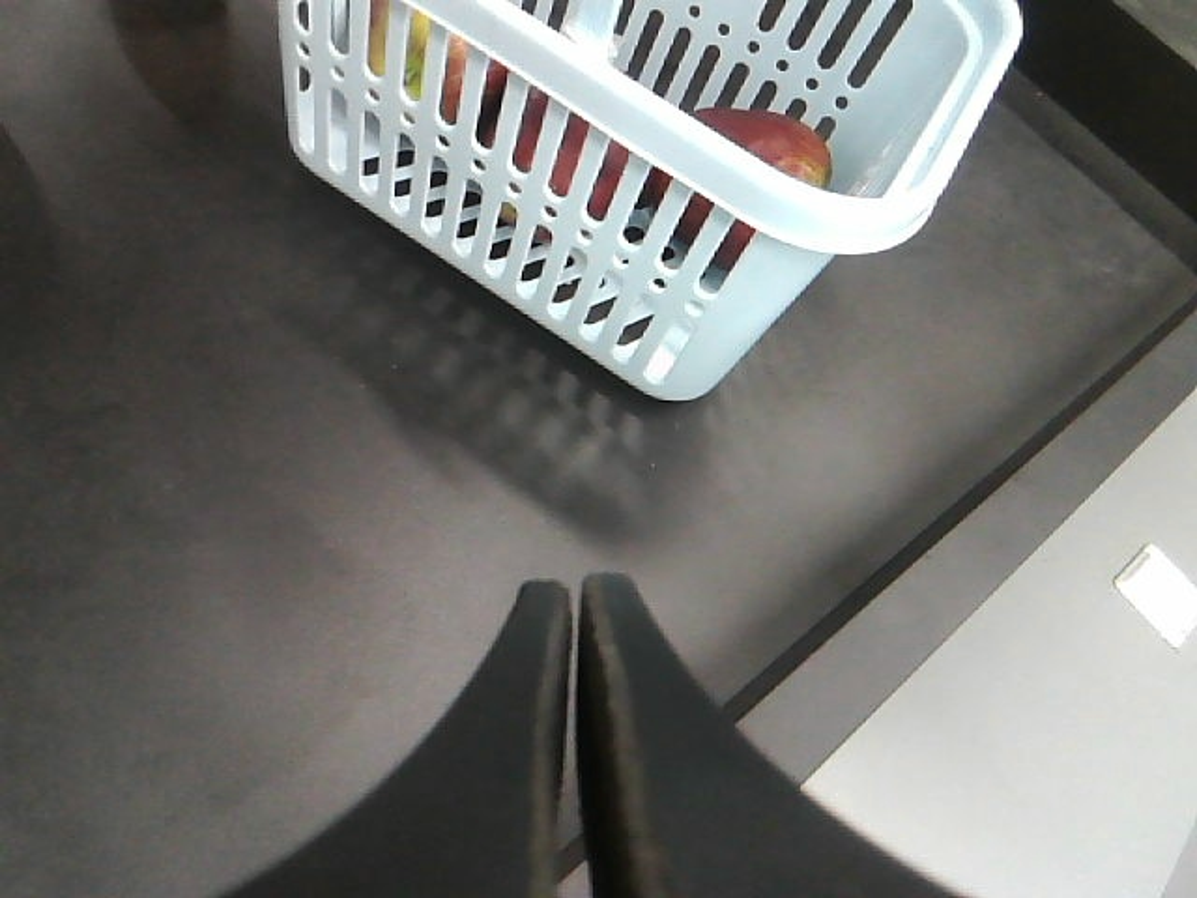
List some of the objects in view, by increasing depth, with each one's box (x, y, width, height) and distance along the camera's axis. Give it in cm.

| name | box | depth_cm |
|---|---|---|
| white plastic basket | [281, 0, 740, 400] | 31.7 |
| red apple | [368, 0, 139, 123] | 32.5 |
| red apple | [503, 90, 125, 131] | 32.6 |
| red apple | [645, 107, 187, 161] | 40.7 |

